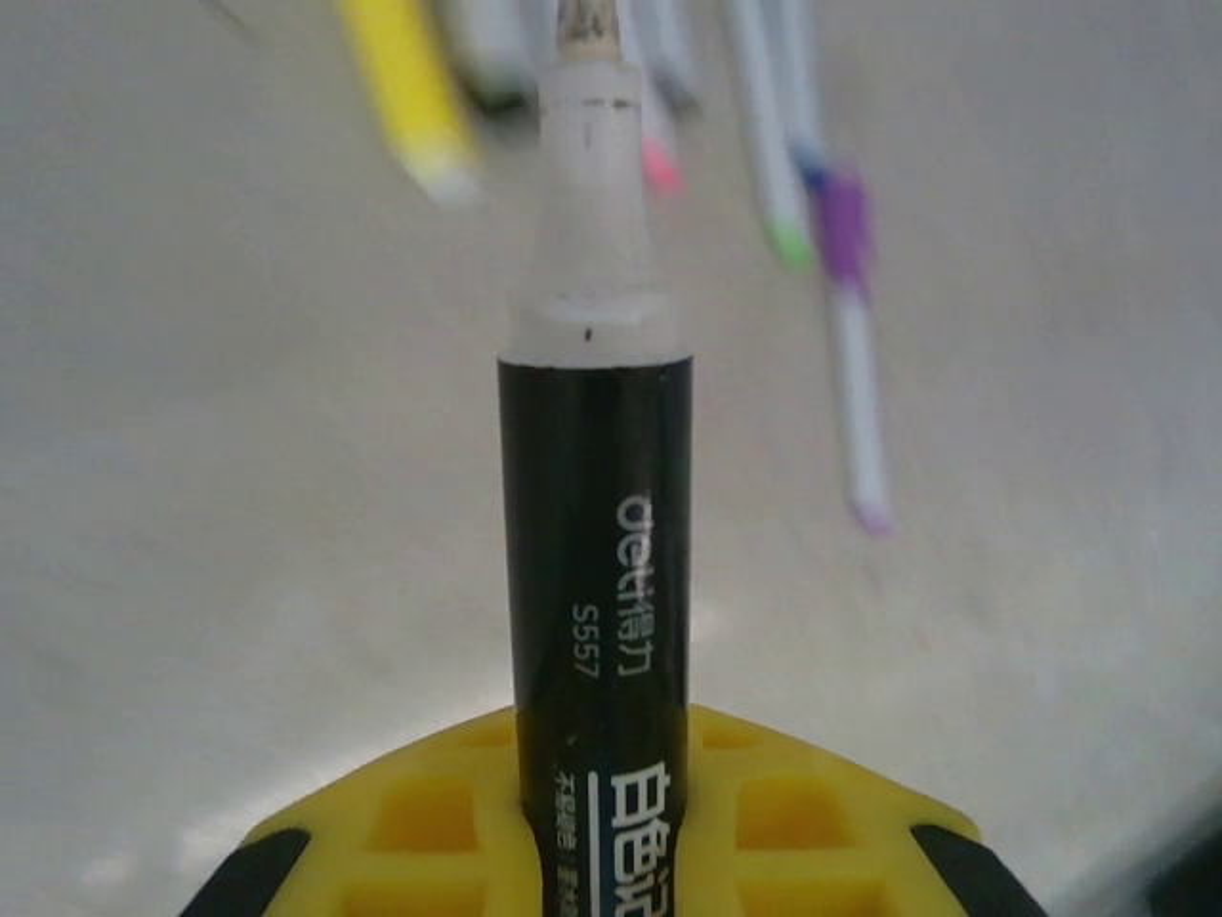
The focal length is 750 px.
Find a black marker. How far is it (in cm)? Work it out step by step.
Position in the image: (596, 363)
Opposite edges: (505, 458), (688, 458)
Apparent size = 688 - 505 = 183 px
Real size ≈ 1.4 cm
Distance = focal length × real size / apparent size = 750 × 1.4 / 183 = 5.7 cm
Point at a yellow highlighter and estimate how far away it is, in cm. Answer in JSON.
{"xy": [392, 37], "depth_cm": 15.8}
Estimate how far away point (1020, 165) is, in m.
0.255
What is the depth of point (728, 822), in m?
0.064
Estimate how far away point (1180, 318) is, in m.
0.301
